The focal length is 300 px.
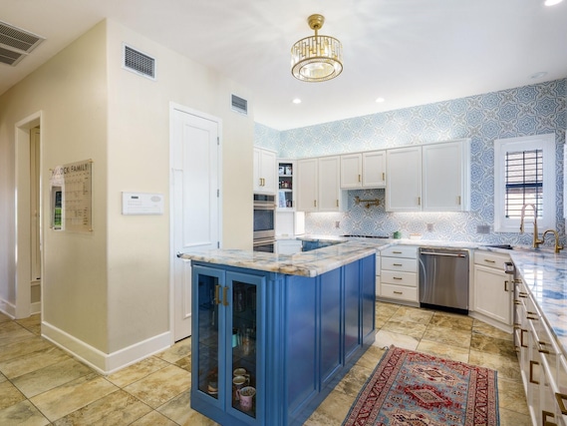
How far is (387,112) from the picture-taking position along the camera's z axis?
16.2 ft

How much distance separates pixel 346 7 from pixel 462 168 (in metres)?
2.81

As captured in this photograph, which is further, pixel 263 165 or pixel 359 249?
pixel 263 165

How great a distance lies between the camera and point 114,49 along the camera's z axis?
2619 mm

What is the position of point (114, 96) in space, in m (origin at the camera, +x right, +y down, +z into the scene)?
(-1.44, -0.99, 2.60)

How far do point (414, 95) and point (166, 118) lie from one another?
3.34 m

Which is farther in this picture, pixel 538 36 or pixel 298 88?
pixel 298 88

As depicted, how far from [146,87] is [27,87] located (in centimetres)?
191

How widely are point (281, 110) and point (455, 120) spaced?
105 inches

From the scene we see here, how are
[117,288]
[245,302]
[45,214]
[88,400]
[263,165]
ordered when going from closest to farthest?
[245,302] → [88,400] → [117,288] → [45,214] → [263,165]

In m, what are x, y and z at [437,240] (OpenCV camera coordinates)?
(2.34, 0.42, 4.41)

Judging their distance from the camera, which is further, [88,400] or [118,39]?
[118,39]

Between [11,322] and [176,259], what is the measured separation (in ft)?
8.35

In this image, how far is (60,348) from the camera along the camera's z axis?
121 inches

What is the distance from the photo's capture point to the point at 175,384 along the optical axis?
239 cm

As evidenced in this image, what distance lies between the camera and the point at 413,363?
262cm

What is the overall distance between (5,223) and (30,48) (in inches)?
96.3

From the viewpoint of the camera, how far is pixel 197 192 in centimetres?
331

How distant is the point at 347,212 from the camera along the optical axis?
5.36 meters

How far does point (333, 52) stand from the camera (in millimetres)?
2341

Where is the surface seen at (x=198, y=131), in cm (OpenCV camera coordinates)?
(-93, -90, 332)

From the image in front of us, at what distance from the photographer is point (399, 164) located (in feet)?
14.9

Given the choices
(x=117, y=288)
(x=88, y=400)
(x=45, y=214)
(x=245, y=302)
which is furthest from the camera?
(x=45, y=214)
